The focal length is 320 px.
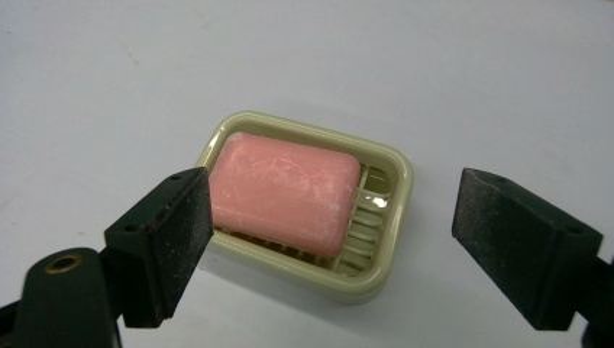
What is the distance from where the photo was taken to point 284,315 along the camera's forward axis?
0.571ft

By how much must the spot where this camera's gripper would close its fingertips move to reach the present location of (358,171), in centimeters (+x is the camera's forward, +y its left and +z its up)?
(5.4, -1.9, 0.8)

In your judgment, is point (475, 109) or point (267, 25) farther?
point (267, 25)

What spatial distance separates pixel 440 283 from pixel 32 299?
17.5 cm

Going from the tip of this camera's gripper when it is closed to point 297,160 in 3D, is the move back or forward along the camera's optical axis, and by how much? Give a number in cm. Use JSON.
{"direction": "forward", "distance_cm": 5.3}

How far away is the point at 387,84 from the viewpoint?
0.788 ft

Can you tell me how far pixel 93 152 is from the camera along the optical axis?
0.783 ft

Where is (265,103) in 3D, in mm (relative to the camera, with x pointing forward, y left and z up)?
(244, 32, 54)

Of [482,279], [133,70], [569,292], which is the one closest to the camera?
[569,292]

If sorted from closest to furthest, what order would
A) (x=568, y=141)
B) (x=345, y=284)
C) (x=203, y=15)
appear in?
(x=345, y=284)
(x=568, y=141)
(x=203, y=15)

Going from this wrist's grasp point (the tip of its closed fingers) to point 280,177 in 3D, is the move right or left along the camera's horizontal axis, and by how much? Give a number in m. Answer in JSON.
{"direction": "left", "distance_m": 0.022}

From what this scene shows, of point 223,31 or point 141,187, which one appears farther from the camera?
point 223,31

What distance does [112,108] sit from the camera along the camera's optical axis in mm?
258

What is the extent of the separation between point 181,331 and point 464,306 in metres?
0.155

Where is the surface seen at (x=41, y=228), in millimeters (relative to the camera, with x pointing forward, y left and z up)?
(213, 181, -37)

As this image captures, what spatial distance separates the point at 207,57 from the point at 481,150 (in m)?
0.229

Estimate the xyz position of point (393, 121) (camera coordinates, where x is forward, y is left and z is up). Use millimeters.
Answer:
(225, -62, 38)

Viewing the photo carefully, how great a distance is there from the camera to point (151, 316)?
0.068 metres

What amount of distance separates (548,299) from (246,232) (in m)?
0.126

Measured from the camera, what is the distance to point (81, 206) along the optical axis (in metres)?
0.218

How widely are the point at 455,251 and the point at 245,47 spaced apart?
9.02 inches

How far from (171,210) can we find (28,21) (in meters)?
0.394

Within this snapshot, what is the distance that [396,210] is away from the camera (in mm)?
163

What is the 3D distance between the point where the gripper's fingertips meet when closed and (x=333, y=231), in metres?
0.045

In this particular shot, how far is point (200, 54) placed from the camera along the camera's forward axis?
10.88 inches

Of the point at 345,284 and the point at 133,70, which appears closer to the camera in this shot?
the point at 345,284

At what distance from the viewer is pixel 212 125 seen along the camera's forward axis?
0.239 m
